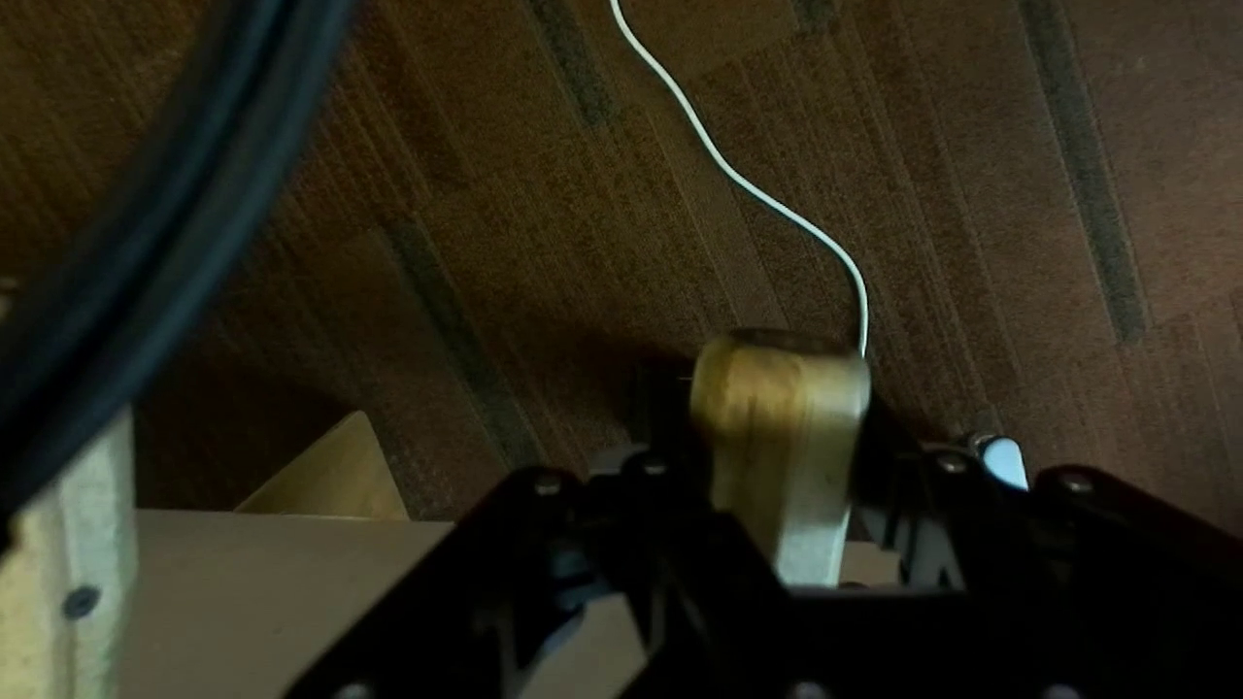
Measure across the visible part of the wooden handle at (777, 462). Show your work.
True size ≈ 2.8 cm
Edge pixels: (709, 450), (850, 475)
Size in pixels = √((850 - 709)² + (475 - 450)²) = 143 px
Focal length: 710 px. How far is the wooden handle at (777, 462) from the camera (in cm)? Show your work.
Depth = focal length × true size / size in pixels = 710 × 2.8 / 143 = 13.9 cm
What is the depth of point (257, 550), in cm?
37.1
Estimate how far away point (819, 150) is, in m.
0.976
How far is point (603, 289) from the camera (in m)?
0.983
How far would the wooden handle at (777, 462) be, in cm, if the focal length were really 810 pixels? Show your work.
Depth = focal length × true size / size in pixels = 810 × 2.8 / 143 = 15.9 cm
